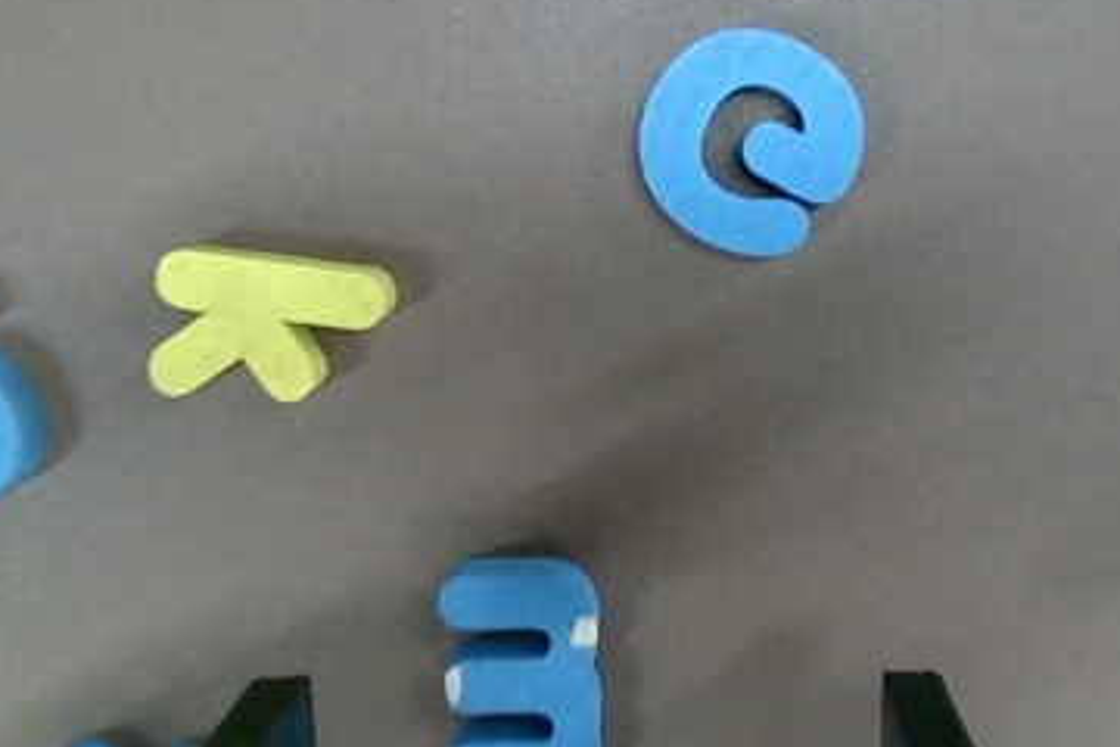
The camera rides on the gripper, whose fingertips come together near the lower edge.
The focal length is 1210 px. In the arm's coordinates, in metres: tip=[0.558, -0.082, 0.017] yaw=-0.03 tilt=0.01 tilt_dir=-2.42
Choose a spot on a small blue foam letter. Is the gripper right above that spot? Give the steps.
Small blue foam letter: pixel (521, 680)
Where the gripper would land: (604, 657)
Gap right in the picture ≈ -0.013 m
Gap up in the picture ≈ -0.003 m
Picture right, in the arm's axes = (cos(yaw), sin(yaw)) = (cos(-0.03), sin(-0.03)) = (1.000, -0.030)
Picture up, in the arm's axes = (-sin(yaw), cos(yaw)) = (0.030, 1.000)
Move = gap right × picture right + gap up × picture up = -0.013 × (1.000, -0.030) + (-0.003) × (0.030, 1.000) = (-0.013, -0.003) m
Target = tip + move = (0.558, -0.082) + (-0.013, -0.003) = (0.545, -0.085) m
Length of the move = √((-0.013)² + (-0.003)²) = 0.013 m
Lined up (within 0.02 m)? 0.013 < 0.02, so yes
